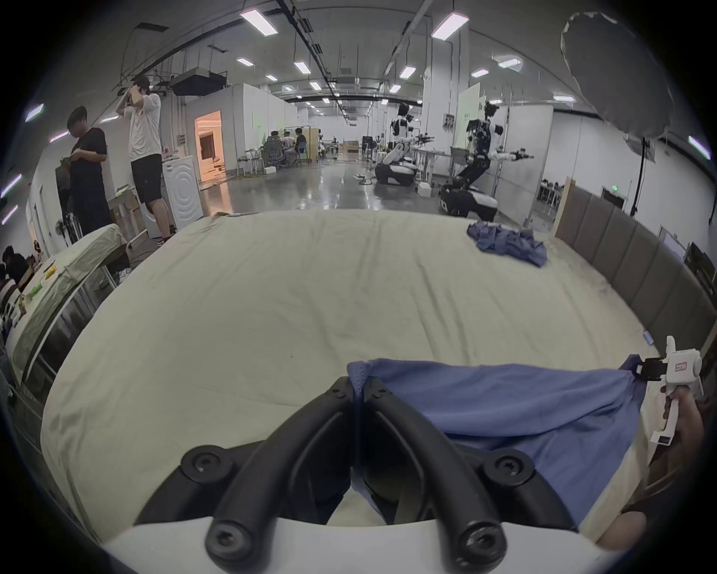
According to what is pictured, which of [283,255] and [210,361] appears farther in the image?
[283,255]

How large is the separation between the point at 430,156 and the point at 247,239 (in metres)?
3.895

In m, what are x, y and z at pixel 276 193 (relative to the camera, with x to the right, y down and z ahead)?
(-1.430, -1.657, 3.285)

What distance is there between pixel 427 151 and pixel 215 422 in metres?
3.976

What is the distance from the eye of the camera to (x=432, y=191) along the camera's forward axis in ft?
10.705

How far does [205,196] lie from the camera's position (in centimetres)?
355.3

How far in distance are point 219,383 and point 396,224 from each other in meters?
0.683

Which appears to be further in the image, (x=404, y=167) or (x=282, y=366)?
(x=404, y=167)

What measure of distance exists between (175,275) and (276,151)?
6.428 meters

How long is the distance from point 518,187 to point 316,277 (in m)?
3.271

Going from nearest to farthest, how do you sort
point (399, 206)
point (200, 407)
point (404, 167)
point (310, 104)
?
point (200, 407)
point (399, 206)
point (404, 167)
point (310, 104)

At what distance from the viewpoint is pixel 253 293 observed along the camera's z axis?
39.2cm

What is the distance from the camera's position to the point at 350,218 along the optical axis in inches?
29.29

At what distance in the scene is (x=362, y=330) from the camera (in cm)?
33.3

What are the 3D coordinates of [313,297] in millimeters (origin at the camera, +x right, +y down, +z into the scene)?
(-84, 18, 392)

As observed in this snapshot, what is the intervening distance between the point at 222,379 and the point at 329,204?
2742 millimetres

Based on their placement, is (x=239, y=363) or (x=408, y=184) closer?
(x=239, y=363)

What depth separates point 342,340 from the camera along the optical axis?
31.5 centimetres

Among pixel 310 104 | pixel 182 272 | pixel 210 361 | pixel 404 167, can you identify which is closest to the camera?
pixel 210 361

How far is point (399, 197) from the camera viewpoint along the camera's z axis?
297.1cm

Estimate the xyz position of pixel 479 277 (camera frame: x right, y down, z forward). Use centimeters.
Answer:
(30.2, -2.6, 47.6)

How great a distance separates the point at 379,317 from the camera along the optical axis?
1.177 feet

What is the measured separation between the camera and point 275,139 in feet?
16.062
